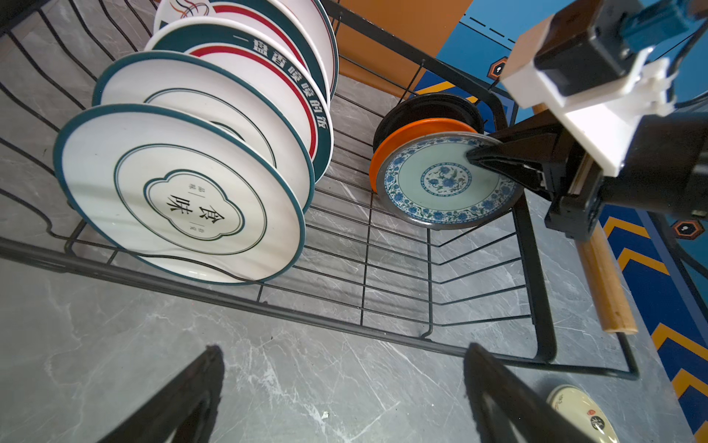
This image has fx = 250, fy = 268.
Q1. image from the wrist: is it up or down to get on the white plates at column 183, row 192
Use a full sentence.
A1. In the wrist camera frame, the gripper points at the white plates at column 183, row 192 by going up.

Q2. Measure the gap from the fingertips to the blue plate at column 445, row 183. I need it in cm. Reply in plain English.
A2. Distance from the fingertips to the blue plate at column 445, row 183: 24.7 centimeters.

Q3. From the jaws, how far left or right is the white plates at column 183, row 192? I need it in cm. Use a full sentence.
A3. The left-right offset of the white plates at column 183, row 192 with respect to the end effector is 12.8 centimeters to the left.

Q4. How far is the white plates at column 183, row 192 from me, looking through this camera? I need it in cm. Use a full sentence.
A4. The white plates at column 183, row 192 have a depth from the camera of 20.0 centimeters.

